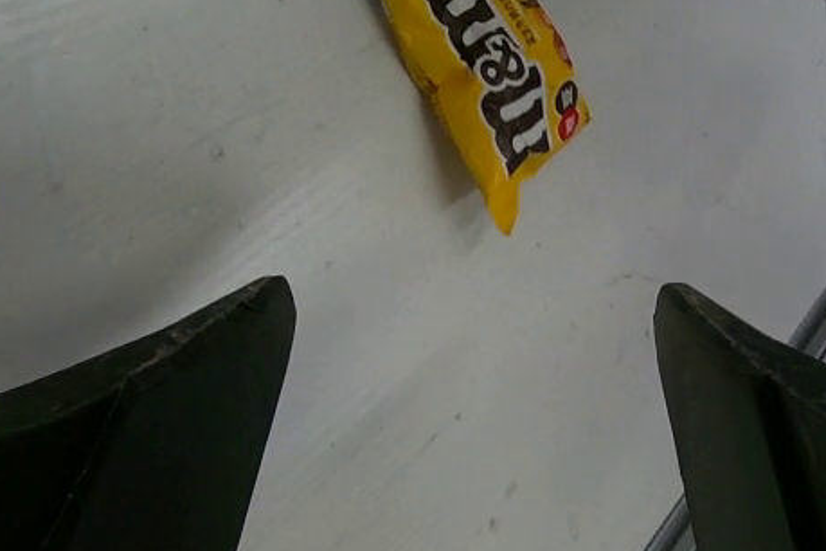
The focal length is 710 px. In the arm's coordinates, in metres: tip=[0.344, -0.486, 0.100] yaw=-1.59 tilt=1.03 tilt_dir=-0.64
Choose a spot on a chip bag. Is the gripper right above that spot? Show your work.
Chip bag: at (483, 49)
Where the gripper would land: (284, 251)
Gap right in the image ≈ 0.057 m
Gap up in the image ≈ 0.061 m
Image right, in the arm's axes = (cos(yaw), sin(yaw)) = (cos(-1.59), sin(-1.59)) = (-0.019, -1.000)
Image up, in the arm's axes = (-sin(yaw), cos(yaw)) = (1.000, -0.019)
Move = gap right · image right + gap up · image up = 0.057 · (-0.019, -1.000) + 0.061 · (1.000, -0.019) = (0.060, -0.058) m
Target = tip + move = (0.344, -0.486) + (0.060, -0.058) = (0.404, -0.544) m
Distance to move = √(0.060² + (-0.058)²) = 0.083 m
Lined up (within 0.02 m)? 0.083 ≥ 0.02, so no
